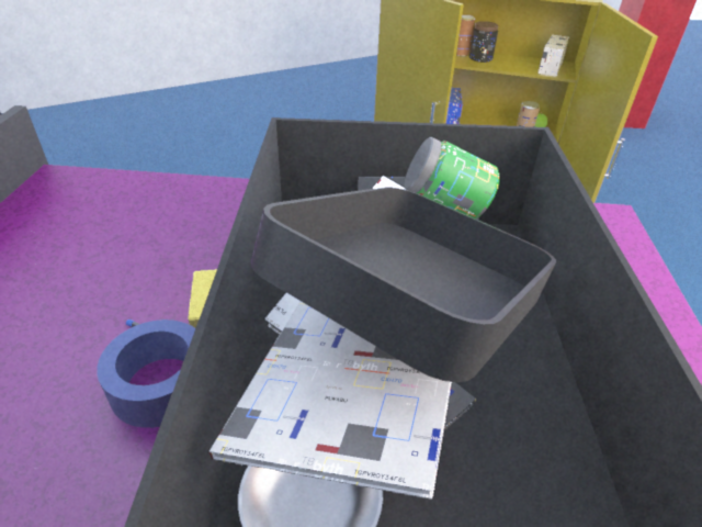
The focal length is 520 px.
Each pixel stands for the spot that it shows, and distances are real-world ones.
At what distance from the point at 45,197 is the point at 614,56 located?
5.103 ft

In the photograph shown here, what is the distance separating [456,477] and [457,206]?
321 mm

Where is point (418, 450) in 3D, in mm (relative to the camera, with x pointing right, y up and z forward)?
(48, -134, 374)

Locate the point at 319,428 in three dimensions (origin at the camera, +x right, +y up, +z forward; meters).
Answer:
(-0.024, -0.127, 0.401)

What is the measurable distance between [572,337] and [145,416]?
49.0 cm

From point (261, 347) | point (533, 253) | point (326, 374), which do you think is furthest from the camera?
point (261, 347)

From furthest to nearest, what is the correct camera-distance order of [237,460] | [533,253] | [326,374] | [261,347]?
[261,347] > [533,253] > [326,374] > [237,460]

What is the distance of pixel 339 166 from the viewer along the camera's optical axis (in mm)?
793

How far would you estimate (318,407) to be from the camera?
0.42m

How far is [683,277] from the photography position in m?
1.78

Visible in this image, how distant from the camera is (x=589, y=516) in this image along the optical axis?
0.49m

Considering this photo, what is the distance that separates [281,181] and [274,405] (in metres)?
0.46

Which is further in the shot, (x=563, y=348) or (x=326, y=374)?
(x=563, y=348)

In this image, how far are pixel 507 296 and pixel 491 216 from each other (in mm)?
351

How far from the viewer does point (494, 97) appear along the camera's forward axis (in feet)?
6.91

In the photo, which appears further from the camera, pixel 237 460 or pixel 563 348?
pixel 563 348

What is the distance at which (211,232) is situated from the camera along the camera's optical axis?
2.693 feet

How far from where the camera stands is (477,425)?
1.834ft

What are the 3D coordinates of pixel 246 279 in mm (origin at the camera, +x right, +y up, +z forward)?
(-119, -18, 590)

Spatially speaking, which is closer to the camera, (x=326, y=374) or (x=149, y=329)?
(x=326, y=374)

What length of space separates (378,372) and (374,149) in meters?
0.42

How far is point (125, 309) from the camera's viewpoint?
686mm

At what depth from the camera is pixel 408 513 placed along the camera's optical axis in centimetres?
48.5
